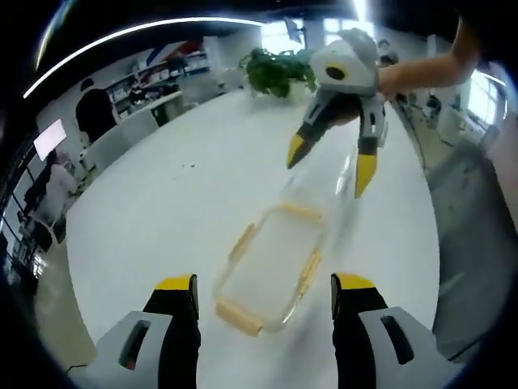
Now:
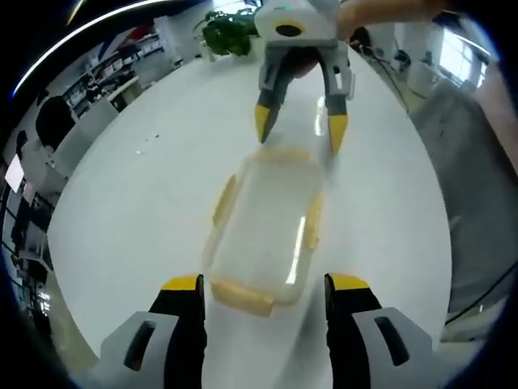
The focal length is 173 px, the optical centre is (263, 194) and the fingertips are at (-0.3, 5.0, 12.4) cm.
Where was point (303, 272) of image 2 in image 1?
[290, 310]
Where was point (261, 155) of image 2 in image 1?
[280, 206]
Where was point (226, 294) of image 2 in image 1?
[226, 313]
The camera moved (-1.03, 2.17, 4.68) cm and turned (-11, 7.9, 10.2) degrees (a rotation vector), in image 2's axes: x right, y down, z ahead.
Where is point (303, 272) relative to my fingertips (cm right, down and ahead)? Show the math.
Match in image 1: (290, 310)
Lens distortion: too large to triangulate
Depth by eye ≈ 15.3 cm
Right of the camera ≈ 3.8 cm
Down from the camera ≈ 7.6 cm
From the fingertips = (right, down, depth) − fingertips = (3.8, 7.6, 15.3) − (-0.3, 5.0, 12.4) = (4.1, 2.6, 2.9) cm
Would closing now pinch that exact spot? no
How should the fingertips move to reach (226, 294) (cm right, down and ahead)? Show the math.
Match in image 1: (226, 313)
Lens distortion: too large to triangulate
Depth by eye ≈ 14.9 cm
Right of the camera ≈ -3.8 cm
Down from the camera ≈ 10.0 cm
From the fingertips = (right, down, depth) − fingertips = (-3.8, 10.0, 14.9) − (-0.3, 5.0, 12.4) = (-3.5, 5.0, 2.5) cm
Would closing now pinch that exact spot? no
